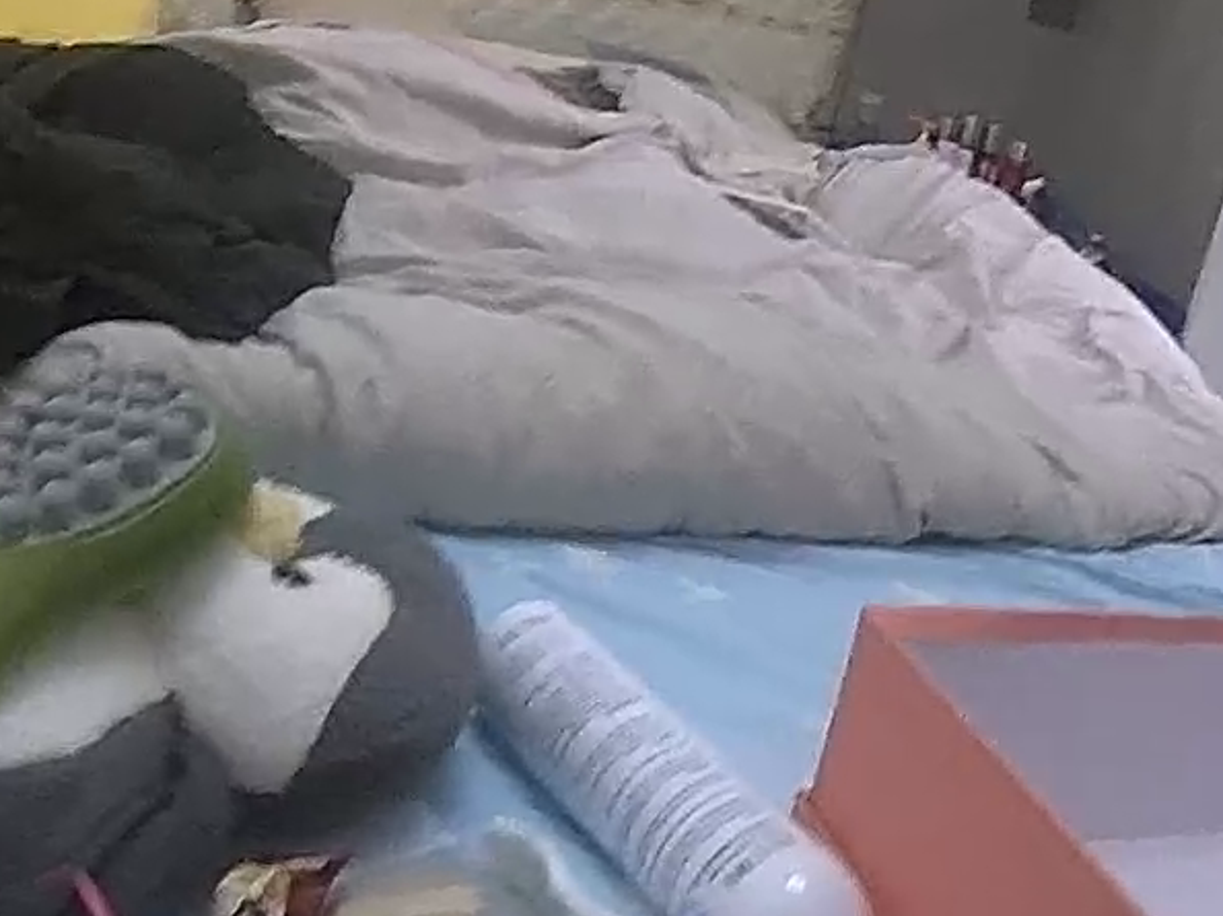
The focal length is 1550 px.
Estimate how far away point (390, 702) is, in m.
0.55
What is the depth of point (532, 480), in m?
0.80
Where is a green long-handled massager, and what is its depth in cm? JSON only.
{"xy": [114, 476], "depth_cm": 48.3}
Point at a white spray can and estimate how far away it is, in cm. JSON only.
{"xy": [766, 904], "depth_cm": 53.5}
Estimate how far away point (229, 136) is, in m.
1.02
